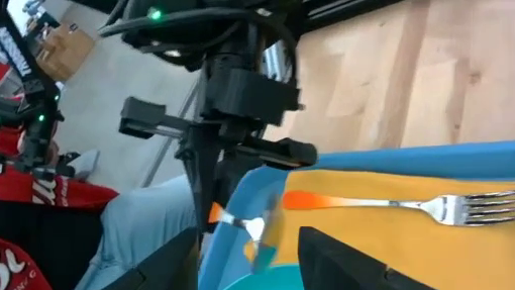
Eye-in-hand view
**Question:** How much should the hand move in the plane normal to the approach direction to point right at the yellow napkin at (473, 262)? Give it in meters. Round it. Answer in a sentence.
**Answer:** It's 0.17 m right and 0.08 m down in the gripper's frame.

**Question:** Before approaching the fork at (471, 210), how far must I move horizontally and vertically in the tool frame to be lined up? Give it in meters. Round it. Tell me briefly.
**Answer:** Shift 0.18 m right and 0.05 m down.

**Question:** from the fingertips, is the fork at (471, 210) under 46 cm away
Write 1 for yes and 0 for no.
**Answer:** 1

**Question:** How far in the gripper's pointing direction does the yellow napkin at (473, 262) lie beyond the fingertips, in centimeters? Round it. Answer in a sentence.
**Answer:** The approach depth from the fingertips to the yellow napkin at (473, 262) is about 10 cm.

